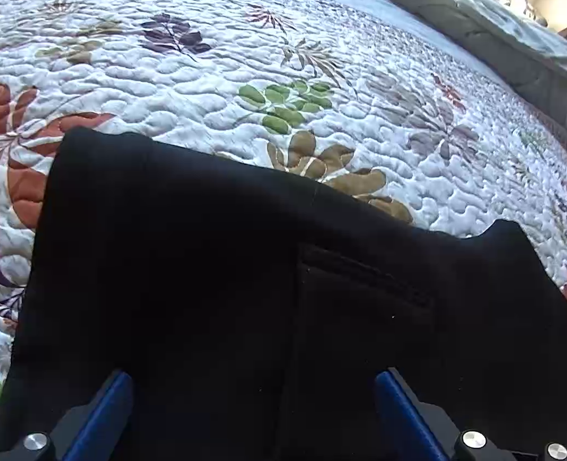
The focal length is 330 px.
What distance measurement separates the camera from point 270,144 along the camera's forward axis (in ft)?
0.710

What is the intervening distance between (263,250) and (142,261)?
1.78 inches

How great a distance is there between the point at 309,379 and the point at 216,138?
5.94 inches

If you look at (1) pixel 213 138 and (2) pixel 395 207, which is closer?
(1) pixel 213 138

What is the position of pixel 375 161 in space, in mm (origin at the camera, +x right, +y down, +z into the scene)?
(71, -54, 247)

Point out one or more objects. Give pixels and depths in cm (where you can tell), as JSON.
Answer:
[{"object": "grey duvet", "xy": [524, 46]}, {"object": "pants", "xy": [255, 318], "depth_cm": 11.9}, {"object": "back pocket", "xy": [362, 323], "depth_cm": 13.5}, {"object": "bed", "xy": [200, 46], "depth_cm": 25.7}]

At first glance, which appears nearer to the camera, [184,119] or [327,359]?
[327,359]

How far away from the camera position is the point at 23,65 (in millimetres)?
176

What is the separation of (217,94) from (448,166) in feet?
0.709

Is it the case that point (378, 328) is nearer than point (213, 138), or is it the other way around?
point (378, 328)

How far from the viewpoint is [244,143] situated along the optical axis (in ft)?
0.678

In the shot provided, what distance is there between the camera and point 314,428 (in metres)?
0.109

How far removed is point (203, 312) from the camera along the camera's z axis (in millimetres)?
114

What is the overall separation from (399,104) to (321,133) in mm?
130

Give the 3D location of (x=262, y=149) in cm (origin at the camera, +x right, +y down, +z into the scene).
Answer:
(-1.3, -5.2, 21.0)

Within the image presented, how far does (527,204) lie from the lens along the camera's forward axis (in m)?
0.333

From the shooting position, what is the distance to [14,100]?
0.518 feet

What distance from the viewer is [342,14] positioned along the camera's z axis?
47.4 cm
